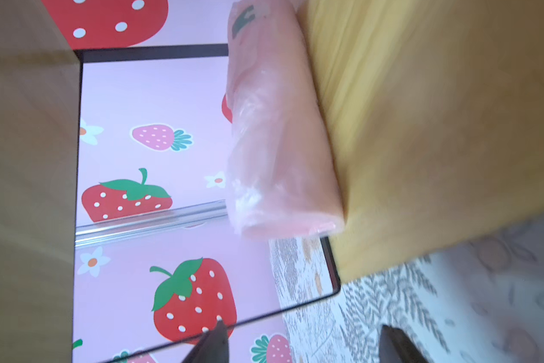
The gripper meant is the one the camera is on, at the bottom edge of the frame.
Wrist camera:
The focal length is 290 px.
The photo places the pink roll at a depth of 138 millimeters.
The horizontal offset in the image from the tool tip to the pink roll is 10 millimeters left.
